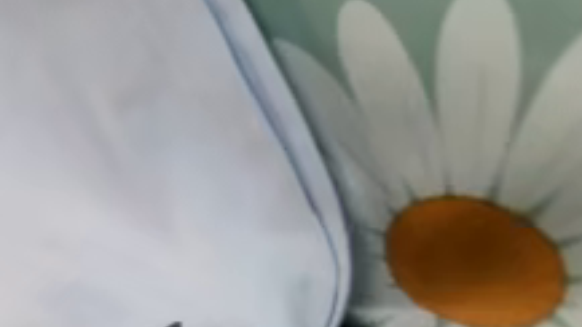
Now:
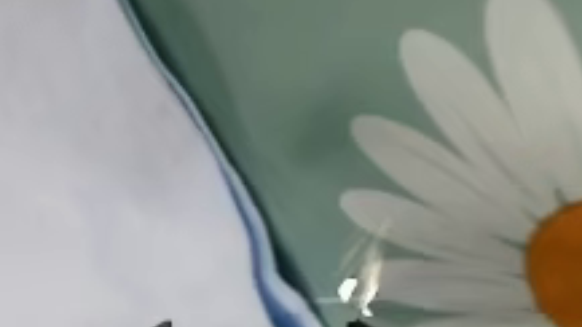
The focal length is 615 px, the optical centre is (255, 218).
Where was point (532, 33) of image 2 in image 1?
[346, 49]
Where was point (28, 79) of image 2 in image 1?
out of view
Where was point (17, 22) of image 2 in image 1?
out of view
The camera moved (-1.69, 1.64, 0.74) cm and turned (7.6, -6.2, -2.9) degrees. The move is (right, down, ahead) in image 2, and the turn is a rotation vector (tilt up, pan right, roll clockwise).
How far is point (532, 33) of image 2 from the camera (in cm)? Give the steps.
Match in image 1: (346, 49)
Lens distortion: small
Corrected for the turn = (346, 49) rotated by (-7.6, 6.2, 2.9) degrees = (418, 138)
Parallax in x = 418 - 532 = -114 px
Pixels from centre = 418 - 255 = 163 px
Depth = (focal length * move right - pixels from centre * move ahead) / parallax = (615 * (-1.69) - 163 * 0.74) / (-114) = (-1039.35 - 120.62) / (-114) = -1159.97 / (-114) = 10.2 cm
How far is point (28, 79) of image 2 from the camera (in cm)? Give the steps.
Match in image 1: out of view, so can't triangulate
Depth ~ 18.4 cm
